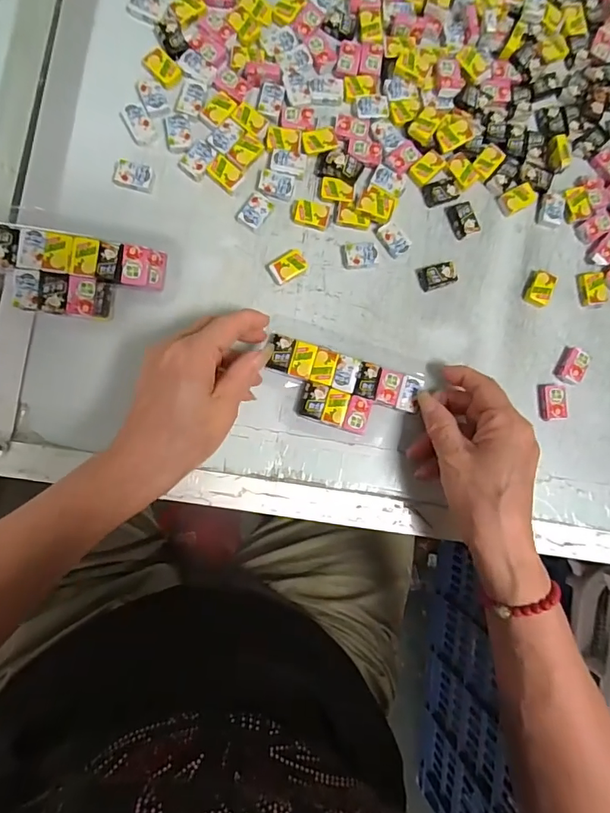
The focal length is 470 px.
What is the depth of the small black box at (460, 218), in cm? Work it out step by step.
Edge pixels: (455, 204), (468, 236)
Actual size ≈ 2.7 cm
Apparent size = sqrt((468 - 455)^2 + (236 - 204)^2) = 35 px
Depth = focal length * actual size / apparent size = 470 * 2.7 / 35 = 36.3 cm
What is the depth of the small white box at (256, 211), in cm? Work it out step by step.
Edge pixels: (265, 196), (244, 226)
Actual size ≈ 2.7 cm
Apparent size = sqrt((265 - 244)^2 + (226 - 196)^2) = 37 px
Depth = focal length * actual size / apparent size = 470 * 2.7 / 37 = 34.3 cm
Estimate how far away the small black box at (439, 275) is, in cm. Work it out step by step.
Edge pixels: (418, 281), (456, 270)
Actual size ≈ 3.1 cm
Apparent size = sqrt((456 - 418)^2 + (281 - 270)^2) = 40 px
Depth = focal length * actual size / apparent size = 470 * 3.1 / 40 = 36.4 cm
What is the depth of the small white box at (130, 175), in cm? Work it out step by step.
Edge pixels: (113, 170), (153, 181)
Actual size ≈ 3.0 cm
Apparent size = sqrt((153 - 113)^2 + (181 - 170)^2) = 41 px
Depth = focal length * actual size / apparent size = 470 * 3.0 / 41 = 34.4 cm
